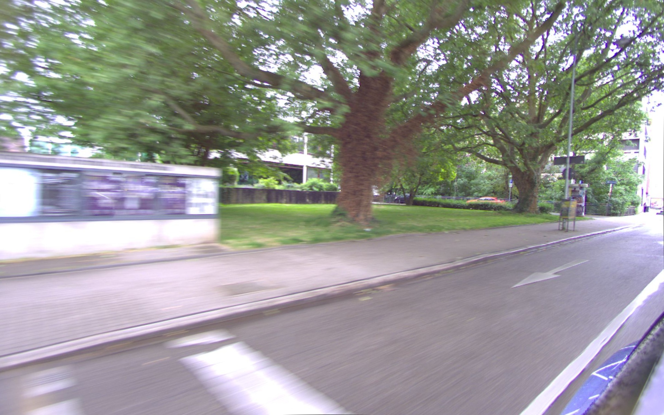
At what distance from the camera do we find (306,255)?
7743 millimetres

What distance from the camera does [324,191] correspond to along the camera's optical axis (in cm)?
3480

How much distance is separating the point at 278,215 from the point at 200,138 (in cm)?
759

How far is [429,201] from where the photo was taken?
136ft

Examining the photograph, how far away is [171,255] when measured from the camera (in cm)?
699

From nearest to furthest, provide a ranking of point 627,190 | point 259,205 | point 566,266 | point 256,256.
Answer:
point 256,256 < point 566,266 < point 259,205 < point 627,190

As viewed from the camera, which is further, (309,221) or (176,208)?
(309,221)

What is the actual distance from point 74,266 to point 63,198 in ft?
4.87

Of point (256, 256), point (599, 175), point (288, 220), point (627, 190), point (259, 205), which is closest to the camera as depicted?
point (256, 256)

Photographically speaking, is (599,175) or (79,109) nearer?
(79,109)

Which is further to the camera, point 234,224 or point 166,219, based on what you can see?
point 234,224

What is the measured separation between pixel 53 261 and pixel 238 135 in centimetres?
847

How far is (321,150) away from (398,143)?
25.5ft

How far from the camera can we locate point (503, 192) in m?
50.7

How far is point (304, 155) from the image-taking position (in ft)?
133

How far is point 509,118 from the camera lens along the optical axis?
1893cm

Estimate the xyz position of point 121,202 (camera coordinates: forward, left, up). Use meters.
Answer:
(7.12, 4.26, 0.03)

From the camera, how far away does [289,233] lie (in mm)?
10052

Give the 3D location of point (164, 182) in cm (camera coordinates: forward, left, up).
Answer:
(769, 366, 45)

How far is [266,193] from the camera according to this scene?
96.2 ft

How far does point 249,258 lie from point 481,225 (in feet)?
39.4

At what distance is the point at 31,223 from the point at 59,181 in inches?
33.0

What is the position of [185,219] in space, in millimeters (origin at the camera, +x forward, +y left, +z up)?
(7965, 3294, -351)
